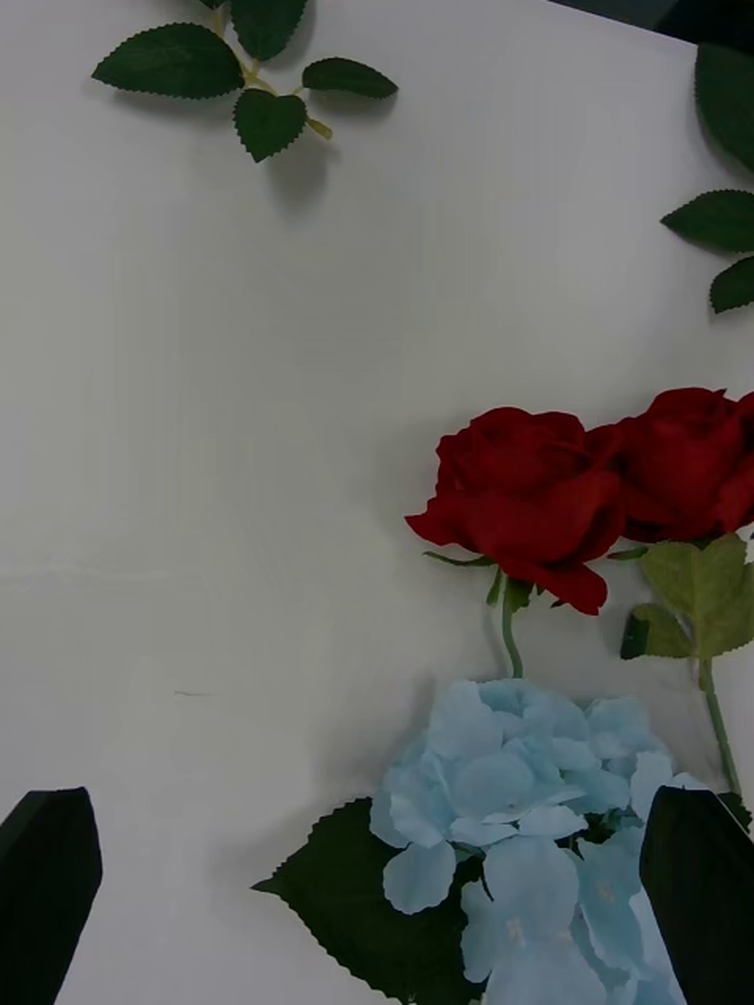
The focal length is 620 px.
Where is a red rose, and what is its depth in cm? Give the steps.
Position in the image: (542, 500)
Edges: (437, 452), (621, 530)
Apparent span = sqrt((621 - 437)^2 + (530 - 452)^2) = 200 px
Actual span: about 8.4 cm
Depth = focal length * actual span / apparent span = 620 * 8.4 / 200 = 26.0 cm
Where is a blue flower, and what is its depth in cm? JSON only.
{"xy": [525, 939], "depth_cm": 20.9}
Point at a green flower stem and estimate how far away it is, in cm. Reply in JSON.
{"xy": [706, 668], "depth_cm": 31.6}
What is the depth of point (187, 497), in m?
0.269
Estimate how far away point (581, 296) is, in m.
0.304
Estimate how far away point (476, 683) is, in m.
0.274
